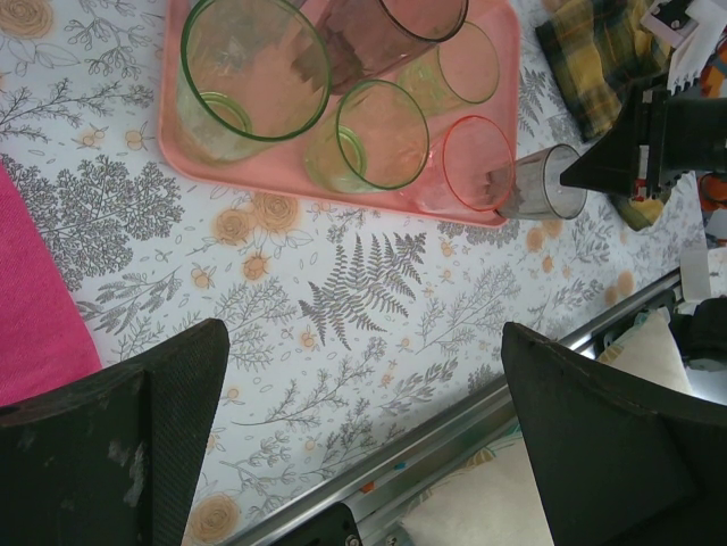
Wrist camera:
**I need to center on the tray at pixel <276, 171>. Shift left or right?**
left

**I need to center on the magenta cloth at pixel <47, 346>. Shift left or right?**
left

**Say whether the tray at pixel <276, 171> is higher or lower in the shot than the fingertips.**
higher

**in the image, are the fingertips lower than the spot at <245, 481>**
no

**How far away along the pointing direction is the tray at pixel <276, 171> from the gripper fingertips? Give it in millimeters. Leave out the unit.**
235

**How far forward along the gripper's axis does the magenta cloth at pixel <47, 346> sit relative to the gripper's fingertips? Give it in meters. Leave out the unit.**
0.067

